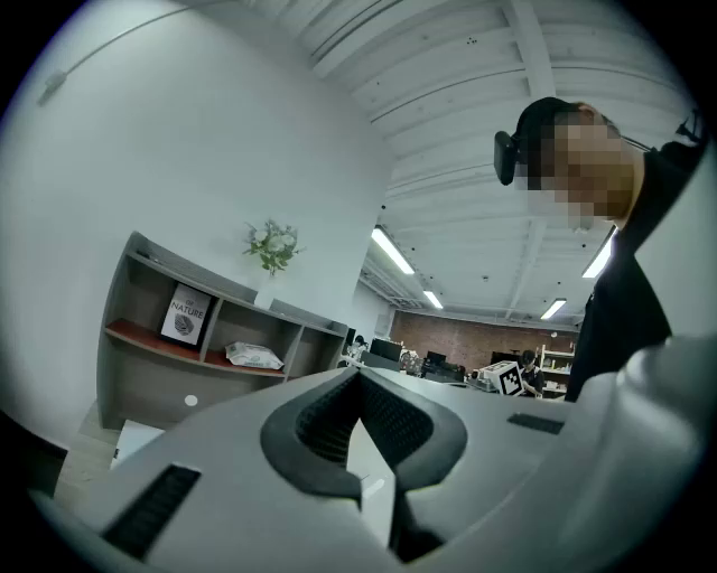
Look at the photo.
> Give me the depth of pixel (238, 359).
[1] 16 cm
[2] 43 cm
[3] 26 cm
[2] 43 cm
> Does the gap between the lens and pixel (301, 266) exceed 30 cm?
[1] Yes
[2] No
[1] Yes
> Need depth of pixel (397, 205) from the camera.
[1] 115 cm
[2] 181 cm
[2] 181 cm
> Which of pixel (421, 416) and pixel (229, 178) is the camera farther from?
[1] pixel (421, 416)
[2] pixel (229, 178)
[2] pixel (229, 178)
